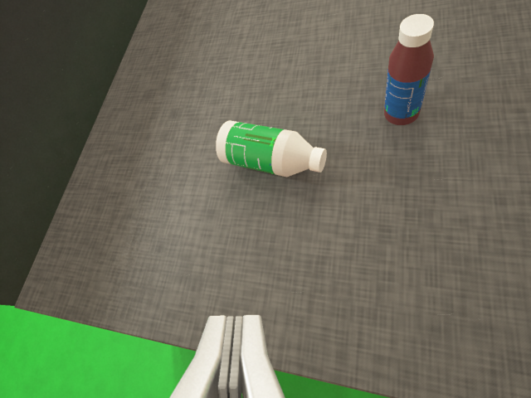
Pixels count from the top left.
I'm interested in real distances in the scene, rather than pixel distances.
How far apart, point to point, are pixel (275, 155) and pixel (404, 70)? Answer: 6.7 inches
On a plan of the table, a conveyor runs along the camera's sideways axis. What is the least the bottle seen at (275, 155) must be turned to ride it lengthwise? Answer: 22 deg
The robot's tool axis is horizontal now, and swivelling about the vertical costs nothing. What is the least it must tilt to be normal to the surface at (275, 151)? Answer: 63 deg
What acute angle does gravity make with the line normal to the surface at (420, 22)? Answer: 0 deg
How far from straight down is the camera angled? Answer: 28 deg
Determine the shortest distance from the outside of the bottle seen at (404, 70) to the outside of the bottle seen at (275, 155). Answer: 3.9 inches
